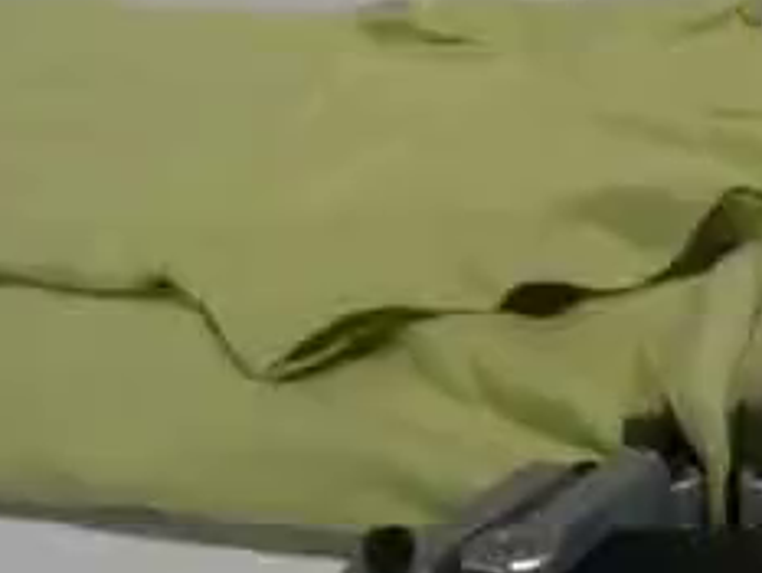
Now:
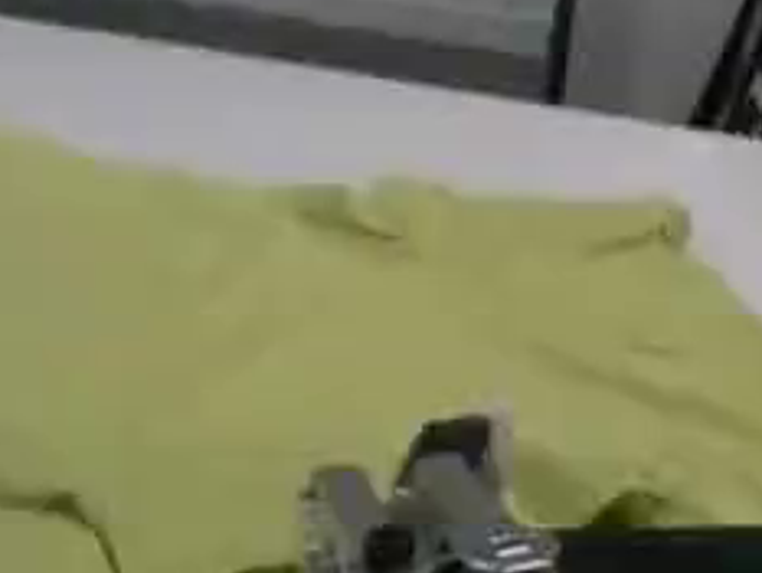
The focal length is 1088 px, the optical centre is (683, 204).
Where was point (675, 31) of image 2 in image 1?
out of view
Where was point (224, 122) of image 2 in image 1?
out of view
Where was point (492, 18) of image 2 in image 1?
out of view
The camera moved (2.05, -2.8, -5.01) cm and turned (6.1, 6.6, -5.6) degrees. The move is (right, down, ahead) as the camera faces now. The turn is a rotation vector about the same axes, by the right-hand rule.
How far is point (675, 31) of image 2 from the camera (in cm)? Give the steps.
Same point in image 1: out of view, so can't triangulate
Depth ≈ 163.8 cm
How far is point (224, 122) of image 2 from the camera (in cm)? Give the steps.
Same point in image 1: out of view, so can't triangulate
Depth ≈ 57.2 cm
